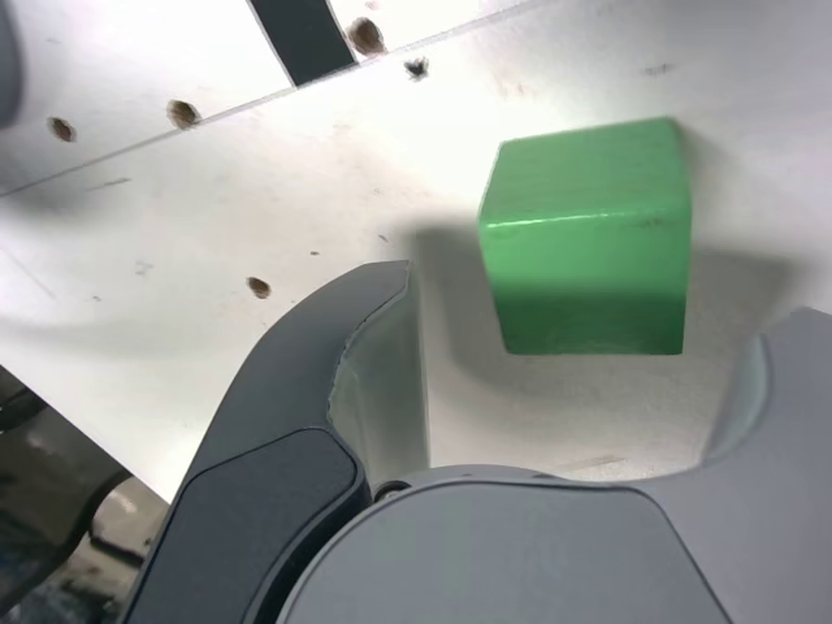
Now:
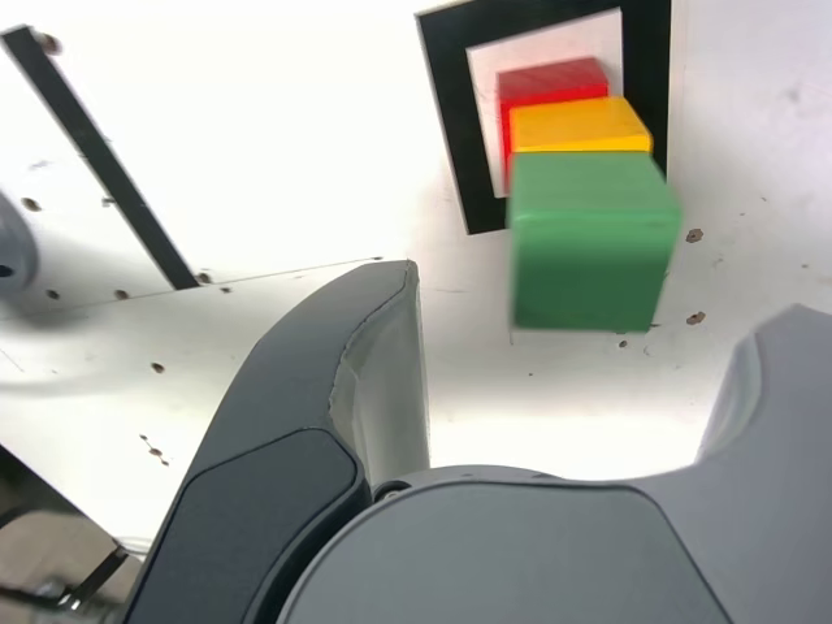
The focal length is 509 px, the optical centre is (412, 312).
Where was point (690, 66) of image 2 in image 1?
out of view
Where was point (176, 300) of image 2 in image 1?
[294, 121]
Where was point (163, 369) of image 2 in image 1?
[266, 291]
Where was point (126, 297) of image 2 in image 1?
[192, 119]
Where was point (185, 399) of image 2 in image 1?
hidden
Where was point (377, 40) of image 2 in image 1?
out of view
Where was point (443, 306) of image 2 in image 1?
out of view
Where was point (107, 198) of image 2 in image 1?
out of view
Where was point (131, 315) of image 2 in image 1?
[206, 168]
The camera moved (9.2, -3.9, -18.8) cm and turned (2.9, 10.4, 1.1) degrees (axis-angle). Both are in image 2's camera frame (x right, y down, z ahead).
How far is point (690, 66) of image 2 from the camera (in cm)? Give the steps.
Same point in image 1: out of view, so can't triangulate
Depth by eye ≈ 20.7 cm
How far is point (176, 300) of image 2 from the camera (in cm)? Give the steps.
Same point in image 1: (294, 121)
Lens distortion: small
Corrected for the turn = (294, 121) rotated by (-2.9, -10.4, -1.1) degrees = (191, 142)
Disparity in y = 142 - 300 = -158 px
Pixels from centre = 142 - 312 = -170 px
Depth = (focal length * move down - pixels from centre * move ahead) / disparity = (509 * (-3.9) - (-170) * (-18.8)) / (-158) = (-1985.1 - 3196) / (-158) = -5181.1 / (-158) = 32.8 cm
